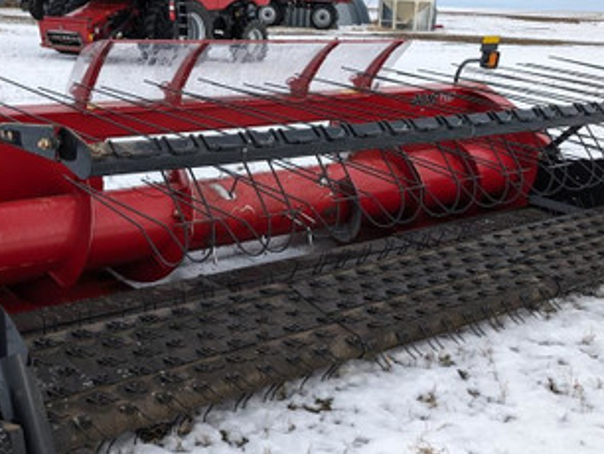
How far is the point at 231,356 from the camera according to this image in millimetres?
2843

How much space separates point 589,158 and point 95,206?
300 cm

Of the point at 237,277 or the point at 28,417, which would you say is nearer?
the point at 28,417

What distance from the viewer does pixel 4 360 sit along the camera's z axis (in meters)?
2.28

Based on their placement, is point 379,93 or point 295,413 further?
point 379,93

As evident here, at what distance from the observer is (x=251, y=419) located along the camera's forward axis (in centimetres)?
296

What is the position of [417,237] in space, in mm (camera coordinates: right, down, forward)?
(605, 61, 4328)

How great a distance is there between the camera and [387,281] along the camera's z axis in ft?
12.0

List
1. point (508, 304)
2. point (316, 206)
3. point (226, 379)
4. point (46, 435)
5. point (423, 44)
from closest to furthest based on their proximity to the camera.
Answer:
point (46, 435)
point (226, 379)
point (508, 304)
point (316, 206)
point (423, 44)

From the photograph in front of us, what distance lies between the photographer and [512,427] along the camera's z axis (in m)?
2.98

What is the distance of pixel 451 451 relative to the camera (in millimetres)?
2797

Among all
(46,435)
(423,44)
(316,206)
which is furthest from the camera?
(423,44)

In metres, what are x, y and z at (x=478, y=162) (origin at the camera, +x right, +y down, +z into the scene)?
(1.03, -0.37, 4.87)

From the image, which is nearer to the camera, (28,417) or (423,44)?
(28,417)

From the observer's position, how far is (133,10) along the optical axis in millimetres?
15826

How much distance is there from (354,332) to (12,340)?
134 cm

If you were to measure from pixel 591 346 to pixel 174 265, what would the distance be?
1907mm

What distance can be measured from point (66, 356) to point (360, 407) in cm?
111

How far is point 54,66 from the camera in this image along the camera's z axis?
1384 cm

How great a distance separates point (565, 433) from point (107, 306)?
1783 mm

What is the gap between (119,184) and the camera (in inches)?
231

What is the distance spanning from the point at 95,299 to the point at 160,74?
126cm

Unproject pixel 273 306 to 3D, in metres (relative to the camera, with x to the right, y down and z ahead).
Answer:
(-0.12, 0.32, 3.26)
